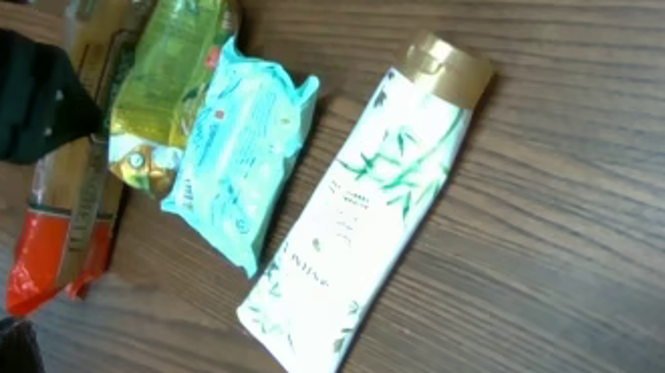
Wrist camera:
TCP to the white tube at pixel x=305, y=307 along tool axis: 0.21 meters
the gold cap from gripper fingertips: 0.25 meters
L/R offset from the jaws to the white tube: Left 0.03 meters
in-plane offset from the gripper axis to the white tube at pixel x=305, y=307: Left 0.03 meters, down 0.18 meters
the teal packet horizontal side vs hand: Left
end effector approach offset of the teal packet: 0.29 meters
